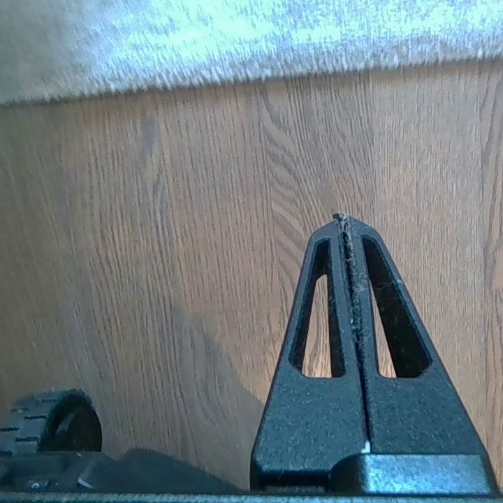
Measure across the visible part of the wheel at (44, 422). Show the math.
Physical span ≈ 10.4 cm
Edge pixels: (2, 425), (98, 419)
Span in pixels = √((98 - 2)² + (425 - 419)²) = 96 px
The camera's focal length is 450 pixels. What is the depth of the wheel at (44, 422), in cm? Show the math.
Distance from the camera = focal length · physical span / span in pixels = 450 · 10.4 / 96 = 48.8 cm
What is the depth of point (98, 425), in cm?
56.0
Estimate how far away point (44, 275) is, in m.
0.558
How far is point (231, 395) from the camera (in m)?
0.576
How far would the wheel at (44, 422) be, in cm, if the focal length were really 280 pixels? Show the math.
Distance from the camera = focal length · physical span / span in pixels = 280 · 10.4 / 96 = 30.3 cm
